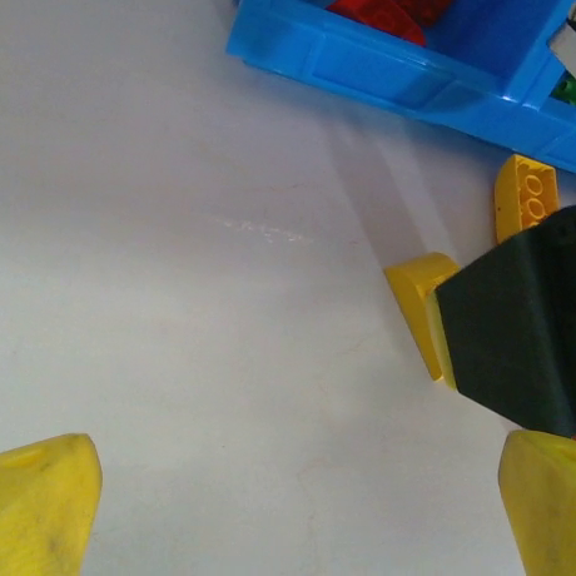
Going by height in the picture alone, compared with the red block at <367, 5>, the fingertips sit lower.
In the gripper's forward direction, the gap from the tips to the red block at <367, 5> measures 25.8cm.
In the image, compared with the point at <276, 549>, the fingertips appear higher.
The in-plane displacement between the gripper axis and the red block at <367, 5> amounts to 4.1cm right and 9.0cm up.
